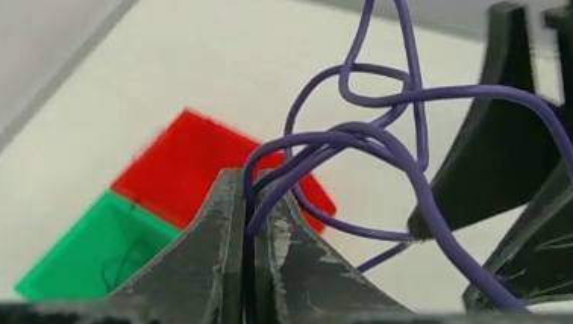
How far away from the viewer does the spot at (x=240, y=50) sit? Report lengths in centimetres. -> Approx. 83.6 centimetres.
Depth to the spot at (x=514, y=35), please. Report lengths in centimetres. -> Approx. 30.3 centimetres.
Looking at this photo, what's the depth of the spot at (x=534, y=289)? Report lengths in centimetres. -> Approx. 26.7 centimetres.
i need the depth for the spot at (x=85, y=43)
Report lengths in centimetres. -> Approx. 86.1 centimetres.
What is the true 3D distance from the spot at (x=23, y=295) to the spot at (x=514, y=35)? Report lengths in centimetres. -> Approx. 44.0 centimetres.
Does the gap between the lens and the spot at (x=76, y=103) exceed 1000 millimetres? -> No.
